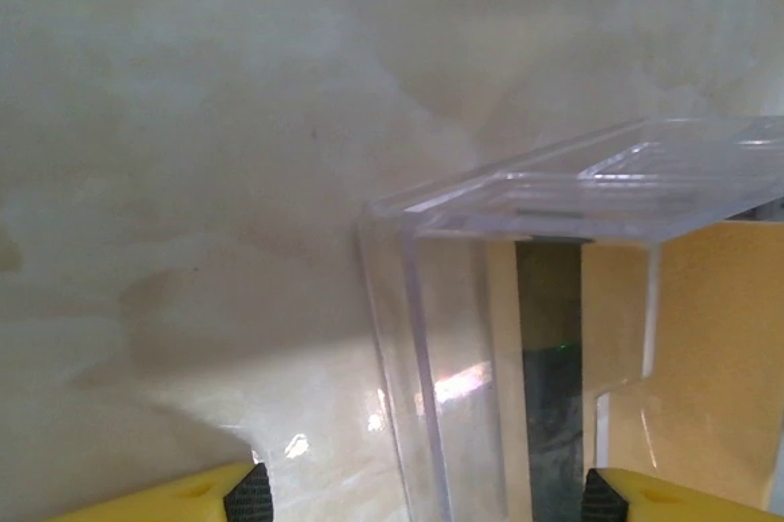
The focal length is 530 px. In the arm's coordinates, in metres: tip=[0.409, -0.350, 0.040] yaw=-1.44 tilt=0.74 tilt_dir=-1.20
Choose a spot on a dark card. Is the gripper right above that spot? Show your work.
Dark card: pixel (549, 376)
Spot straight below the gripper: (361, 445)
Offset right in the image ≈ 0.035 m
Offset up in the image ≈ 0.013 m
Image right, in the arm's axes = (cos(yaw), sin(yaw)) = (cos(-1.44), sin(-1.44)) = (0.130, -0.991)
Image up, in the arm's axes = (-sin(yaw), cos(yaw)) = (0.991, 0.130)
Move = offset right * image right + offset up * image up = 0.035 * (0.130, -0.991) + 0.013 * (0.991, 0.130) = (0.017, -0.033) m
Goal = tip + move = (0.409, -0.350) + (0.017, -0.033) = (0.426, -0.383) m
Distance to move = sqrt(0.017^2 + (-0.033)^2) = 0.037 m
Lined up (within 0.02 m)? 0.037 >= 0.02, so no
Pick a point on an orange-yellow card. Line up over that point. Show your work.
Orange-yellow card: pixel (734, 335)
Spot straight below the gripper: (361, 445)
Offset right in the image ≈ 0.044 m
Offset up in the image ≈ 0.028 m
Image right, in the arm's axes = (cos(yaw), sin(yaw)) = (cos(-1.44), sin(-1.44)) = (0.130, -0.991)
Image up, in the arm's axes = (-sin(yaw), cos(yaw)) = (0.991, 0.130)
Move = offset right * image right + offset up * image up = 0.044 * (0.130, -0.991) + 0.028 * (0.991, 0.130) = (0.033, -0.040) m
Goal = tip + move = (0.409, -0.350) + (0.033, -0.040) = (0.442, -0.390) m
Distance to move = sqrt(0.033^2 + (-0.040)^2) = 0.052 m
Already lined up (within 0.02 m)? 0.052 >= 0.02, so no
